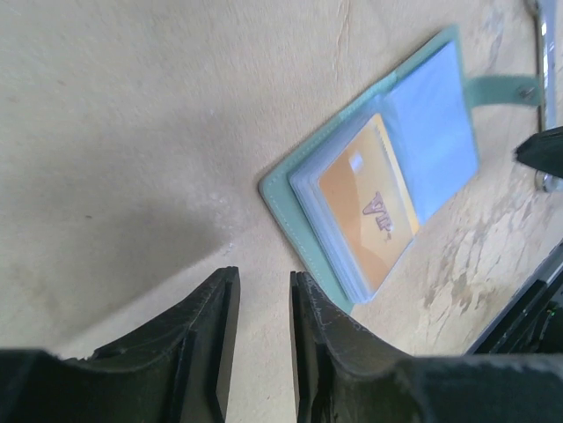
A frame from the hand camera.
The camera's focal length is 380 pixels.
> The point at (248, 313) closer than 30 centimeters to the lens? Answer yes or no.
yes
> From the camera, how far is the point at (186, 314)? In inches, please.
The point at (186, 314) sits about 3.7 inches away.
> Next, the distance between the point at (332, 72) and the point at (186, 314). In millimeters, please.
I'd say 138 millimeters.
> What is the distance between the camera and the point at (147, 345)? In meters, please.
The point at (147, 345) sits about 0.074 meters away.
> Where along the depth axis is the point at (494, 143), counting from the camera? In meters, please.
0.301 meters or so.
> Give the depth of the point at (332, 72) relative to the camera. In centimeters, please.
Its depth is about 18.4 centimeters.
